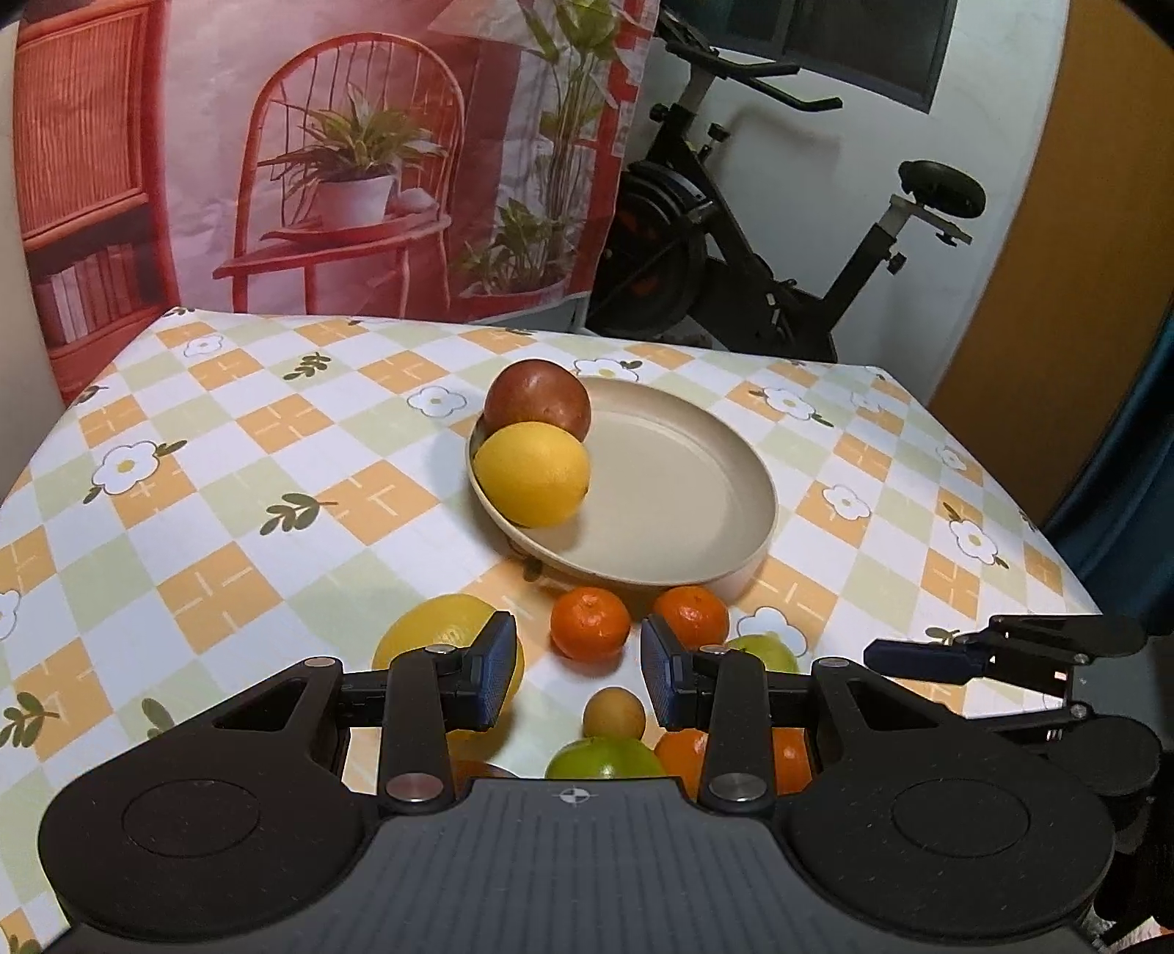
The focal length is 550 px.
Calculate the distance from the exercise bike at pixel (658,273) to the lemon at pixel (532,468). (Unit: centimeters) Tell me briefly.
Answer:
~122.9 cm
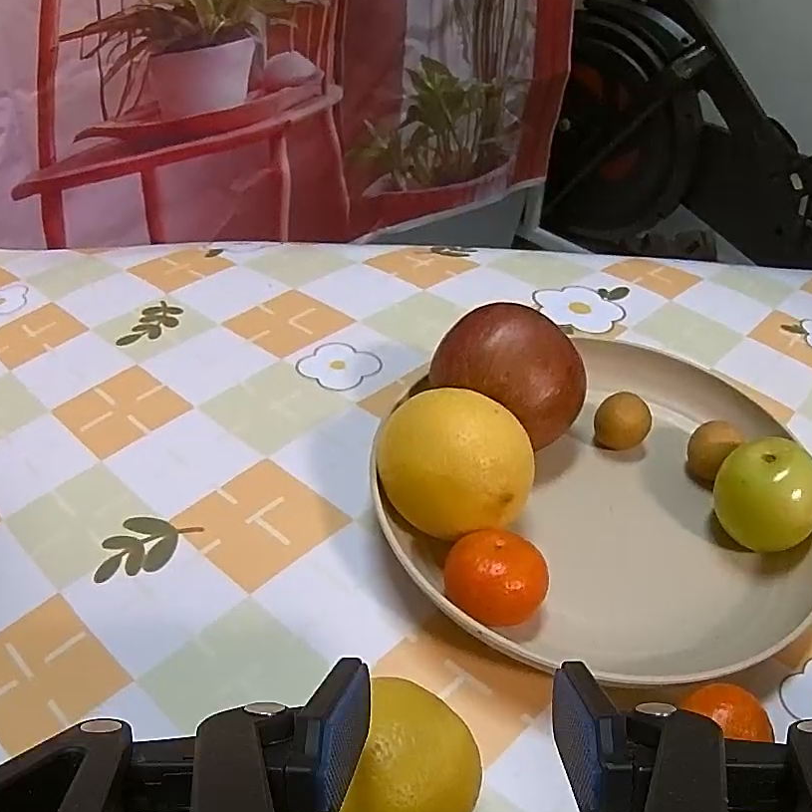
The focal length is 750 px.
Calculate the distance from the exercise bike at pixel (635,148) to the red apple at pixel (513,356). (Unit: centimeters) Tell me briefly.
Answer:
~117.0 cm
